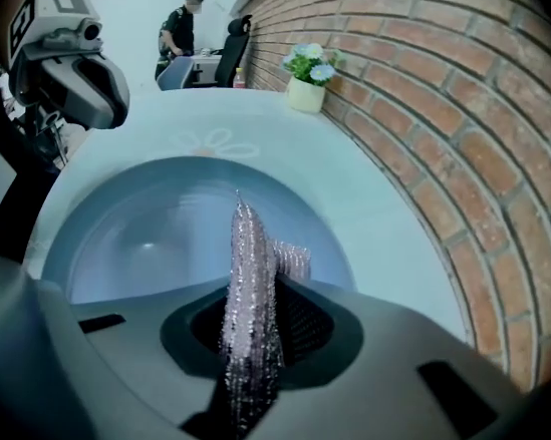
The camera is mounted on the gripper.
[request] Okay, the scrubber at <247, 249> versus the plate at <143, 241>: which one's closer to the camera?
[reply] The scrubber is closer.
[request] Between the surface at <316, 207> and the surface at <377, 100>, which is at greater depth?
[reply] The farther one is the surface at <377, 100>.
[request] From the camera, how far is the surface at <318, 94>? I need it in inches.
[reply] That's 12.2 in.
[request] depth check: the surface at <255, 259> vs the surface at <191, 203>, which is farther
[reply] Looks like the surface at <191, 203>.
